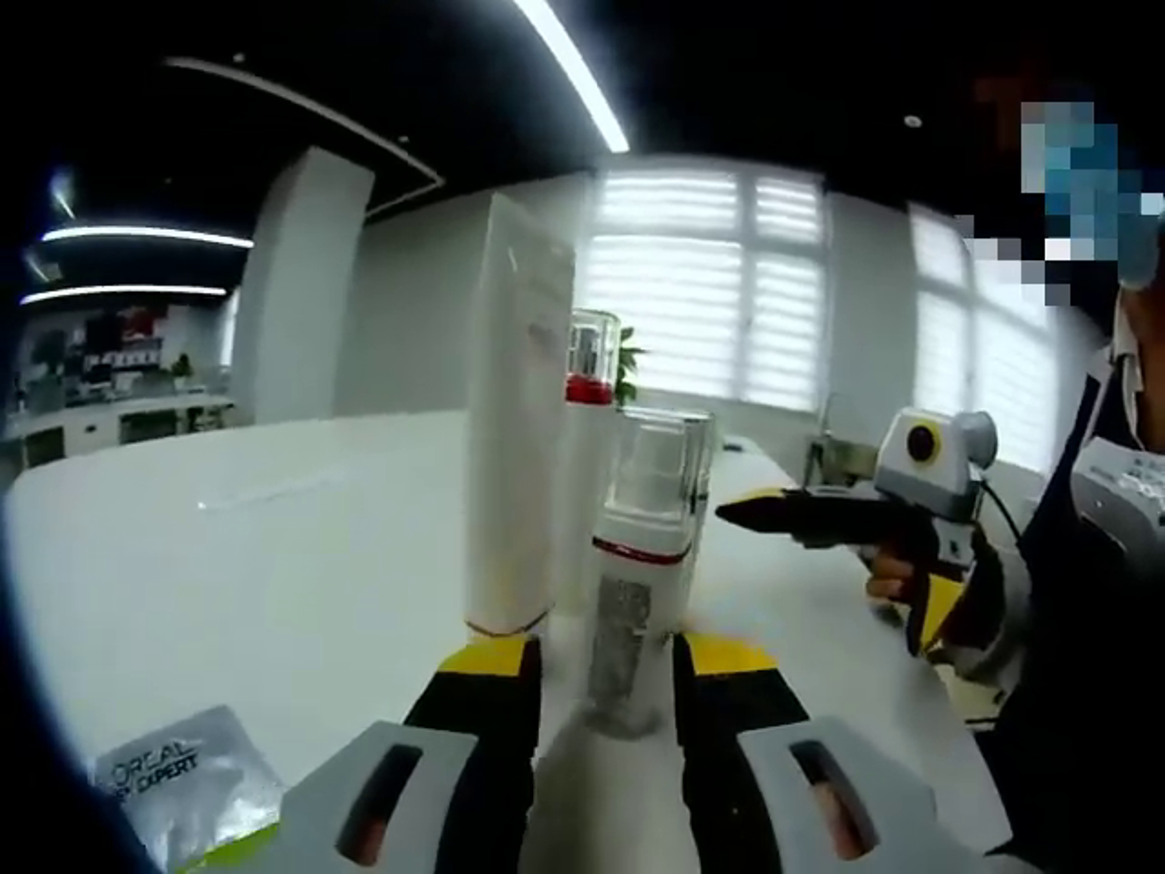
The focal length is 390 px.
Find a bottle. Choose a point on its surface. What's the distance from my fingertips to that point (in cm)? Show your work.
Where the fingertips would meet: at (592, 610), depth ≈ 12.4 cm
Bottle: at (641, 541), depth ≈ 11.6 cm
Forward = object depth - fingertip depth = 11.6 - 12.4 = -0.8 cm
Right of the fingertips ≈ 1.5 cm
Down from the fingertips ≈ -2.6 cm
Distance = √(forward² + right² + down²) = √((-0.8)² + 1.5² + (-2.6)²) = 3.1 cm
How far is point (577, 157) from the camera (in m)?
2.365
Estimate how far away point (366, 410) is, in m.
3.138
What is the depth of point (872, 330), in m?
2.000
